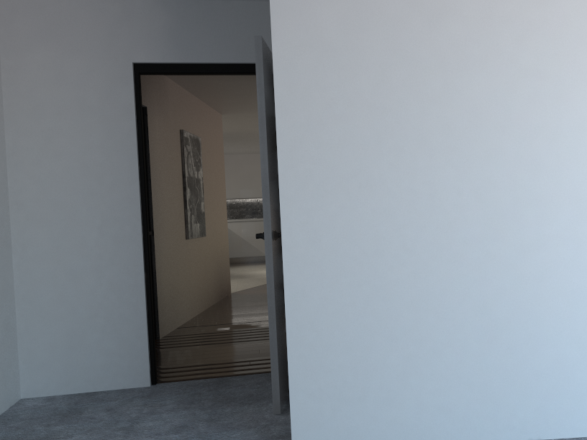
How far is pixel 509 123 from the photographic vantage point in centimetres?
273

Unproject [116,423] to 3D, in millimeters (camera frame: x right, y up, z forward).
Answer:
(-933, -1089, 3547)

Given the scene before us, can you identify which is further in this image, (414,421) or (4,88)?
(4,88)

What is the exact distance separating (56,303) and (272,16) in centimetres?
244

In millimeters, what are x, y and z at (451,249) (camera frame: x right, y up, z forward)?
(703, -130, 2763)

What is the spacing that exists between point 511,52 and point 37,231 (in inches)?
121

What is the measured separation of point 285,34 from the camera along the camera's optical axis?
9.26 feet

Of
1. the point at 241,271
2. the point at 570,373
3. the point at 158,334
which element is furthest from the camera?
the point at 241,271

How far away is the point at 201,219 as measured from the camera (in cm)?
752

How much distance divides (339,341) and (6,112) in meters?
2.69

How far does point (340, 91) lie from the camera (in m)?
2.80

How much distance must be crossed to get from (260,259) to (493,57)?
478 inches

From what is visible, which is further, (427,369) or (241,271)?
(241,271)

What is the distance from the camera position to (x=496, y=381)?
9.02 ft

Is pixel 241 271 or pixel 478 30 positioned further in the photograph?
pixel 241 271

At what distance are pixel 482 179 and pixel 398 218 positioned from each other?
41 cm

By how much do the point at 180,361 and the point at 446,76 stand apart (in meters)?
3.18

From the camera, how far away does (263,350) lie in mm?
5128

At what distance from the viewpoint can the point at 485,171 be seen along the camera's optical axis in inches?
108

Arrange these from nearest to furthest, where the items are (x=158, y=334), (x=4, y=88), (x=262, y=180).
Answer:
(x=262, y=180) < (x=4, y=88) < (x=158, y=334)

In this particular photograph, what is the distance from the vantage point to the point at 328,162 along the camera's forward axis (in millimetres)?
2810

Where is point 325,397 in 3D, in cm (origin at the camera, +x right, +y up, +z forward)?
(14, -79, 283)

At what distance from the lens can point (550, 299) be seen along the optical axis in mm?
2721
